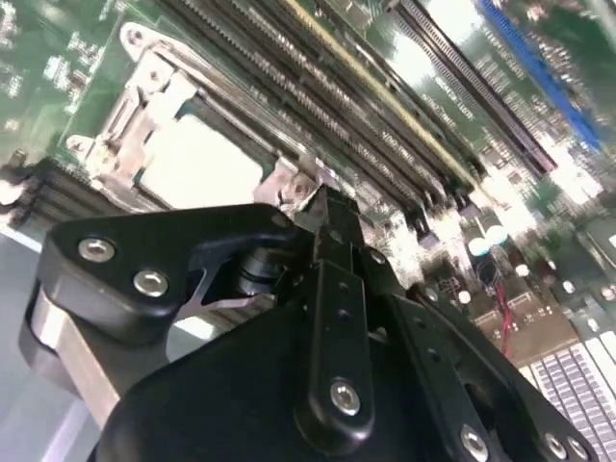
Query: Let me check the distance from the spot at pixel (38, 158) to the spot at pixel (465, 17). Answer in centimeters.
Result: 18.2 centimeters
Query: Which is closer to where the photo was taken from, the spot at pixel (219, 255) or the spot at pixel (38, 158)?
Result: The spot at pixel (219, 255)
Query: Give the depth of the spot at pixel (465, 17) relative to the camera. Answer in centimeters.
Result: 12.5 centimeters
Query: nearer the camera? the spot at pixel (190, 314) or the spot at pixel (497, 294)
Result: The spot at pixel (190, 314)
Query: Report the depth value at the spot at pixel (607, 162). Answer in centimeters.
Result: 15.3 centimeters
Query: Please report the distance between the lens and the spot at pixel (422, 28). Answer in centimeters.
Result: 12.2 centimeters
